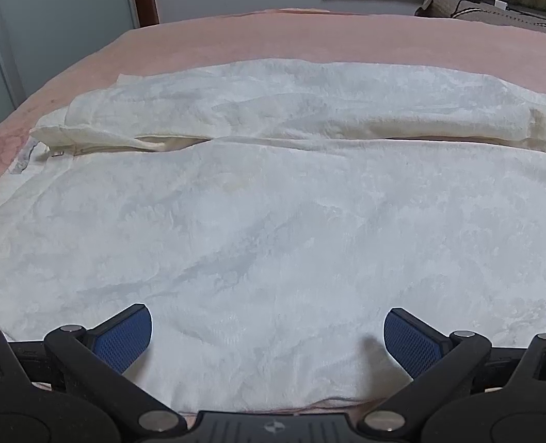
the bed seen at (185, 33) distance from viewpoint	59 cm
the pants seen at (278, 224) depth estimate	22 cm
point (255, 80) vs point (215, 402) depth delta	17 cm
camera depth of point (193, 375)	15 cm
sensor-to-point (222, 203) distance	24 cm
